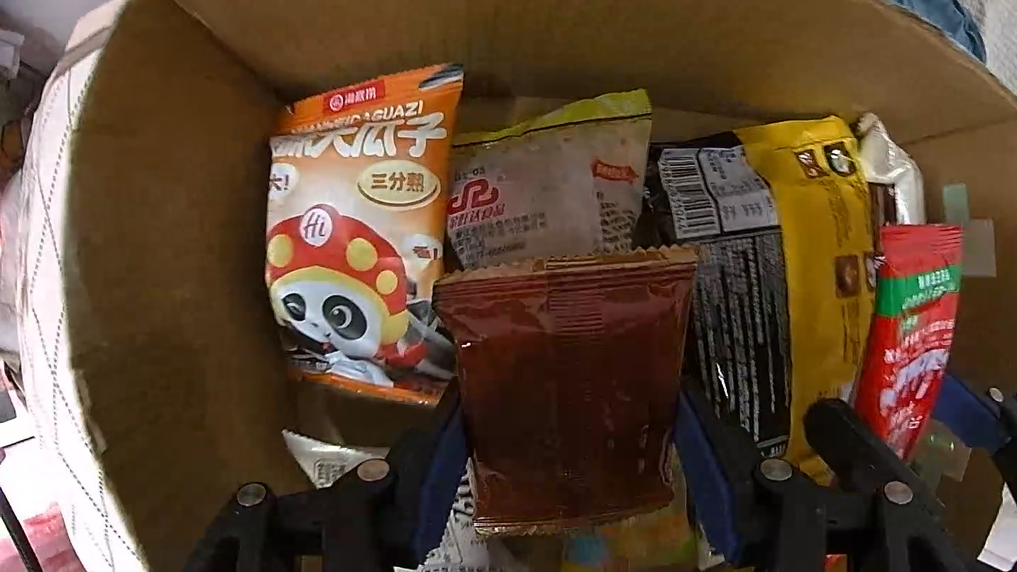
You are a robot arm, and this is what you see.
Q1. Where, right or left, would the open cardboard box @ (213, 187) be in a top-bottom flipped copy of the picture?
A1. left

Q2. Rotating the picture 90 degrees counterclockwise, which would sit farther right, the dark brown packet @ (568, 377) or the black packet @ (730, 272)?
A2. the dark brown packet

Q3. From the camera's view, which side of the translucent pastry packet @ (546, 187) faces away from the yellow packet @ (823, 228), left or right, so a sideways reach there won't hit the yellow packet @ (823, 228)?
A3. left

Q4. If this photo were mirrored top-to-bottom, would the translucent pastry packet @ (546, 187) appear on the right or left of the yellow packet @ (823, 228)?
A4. left

